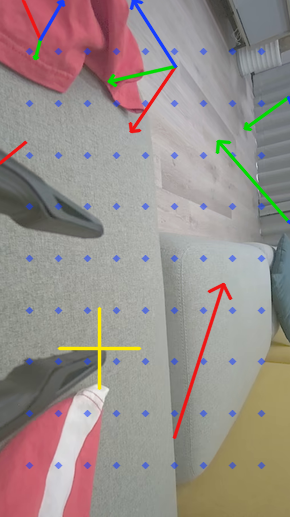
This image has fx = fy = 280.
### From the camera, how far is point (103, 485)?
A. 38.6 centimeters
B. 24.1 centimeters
B. 24.1 centimeters

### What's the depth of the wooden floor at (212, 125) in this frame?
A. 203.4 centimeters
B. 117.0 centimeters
A. 203.4 centimeters

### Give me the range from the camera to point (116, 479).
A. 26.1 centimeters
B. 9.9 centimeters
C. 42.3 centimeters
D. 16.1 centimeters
A. 26.1 centimeters

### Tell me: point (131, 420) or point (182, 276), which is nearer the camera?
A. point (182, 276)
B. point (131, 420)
B. point (131, 420)

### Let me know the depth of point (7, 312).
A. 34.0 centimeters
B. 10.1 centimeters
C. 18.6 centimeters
C. 18.6 centimeters

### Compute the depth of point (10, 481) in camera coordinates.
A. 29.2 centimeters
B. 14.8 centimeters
B. 14.8 centimeters

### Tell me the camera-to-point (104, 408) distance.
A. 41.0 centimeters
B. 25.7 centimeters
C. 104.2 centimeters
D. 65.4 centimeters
B. 25.7 centimeters

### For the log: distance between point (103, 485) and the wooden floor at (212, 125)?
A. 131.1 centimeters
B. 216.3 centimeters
B. 216.3 centimeters

